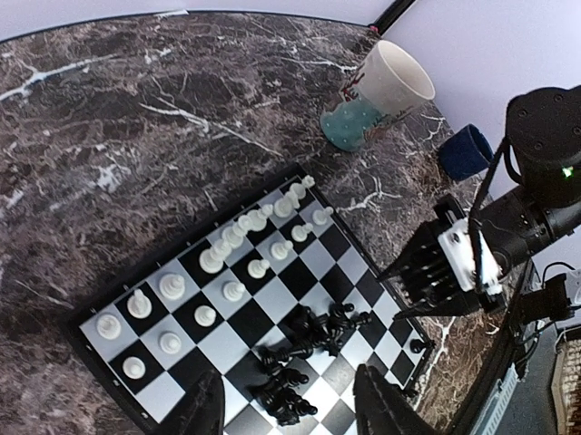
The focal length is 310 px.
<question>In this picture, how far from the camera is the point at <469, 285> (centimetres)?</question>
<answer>15 centimetres</answer>
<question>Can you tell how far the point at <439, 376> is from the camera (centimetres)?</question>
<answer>34 centimetres</answer>
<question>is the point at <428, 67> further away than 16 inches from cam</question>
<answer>yep</answer>
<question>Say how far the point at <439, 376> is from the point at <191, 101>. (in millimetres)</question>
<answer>465 millimetres</answer>
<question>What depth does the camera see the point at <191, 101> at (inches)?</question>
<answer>13 inches</answer>
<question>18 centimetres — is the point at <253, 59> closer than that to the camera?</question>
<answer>nope</answer>
